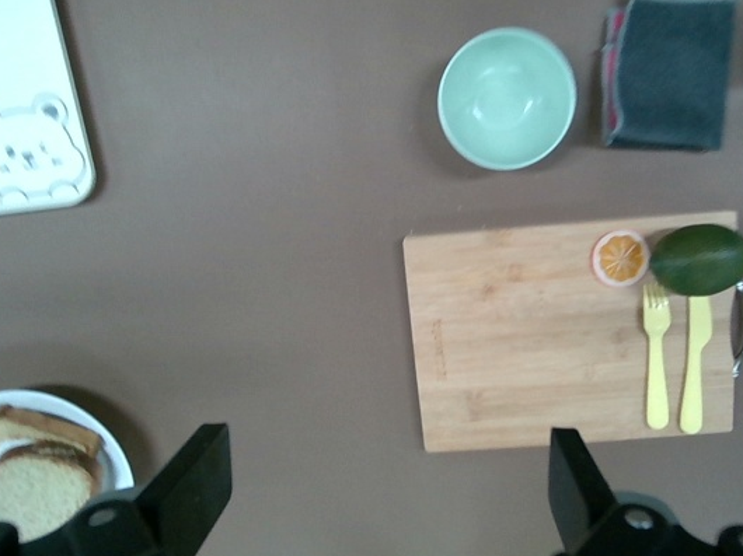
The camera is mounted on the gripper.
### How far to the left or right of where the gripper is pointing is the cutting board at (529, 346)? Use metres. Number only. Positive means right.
+0.115

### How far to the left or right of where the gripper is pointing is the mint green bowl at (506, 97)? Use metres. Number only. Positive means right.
+0.086

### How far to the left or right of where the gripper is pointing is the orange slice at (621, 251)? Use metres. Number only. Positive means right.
+0.202

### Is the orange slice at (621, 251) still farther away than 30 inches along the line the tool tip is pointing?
no

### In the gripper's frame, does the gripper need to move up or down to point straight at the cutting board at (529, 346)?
down

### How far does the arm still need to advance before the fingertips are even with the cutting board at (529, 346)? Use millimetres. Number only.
385

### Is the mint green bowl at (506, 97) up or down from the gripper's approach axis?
up

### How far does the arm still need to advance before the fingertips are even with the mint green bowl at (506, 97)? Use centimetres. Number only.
37.2

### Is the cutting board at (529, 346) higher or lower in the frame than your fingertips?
higher

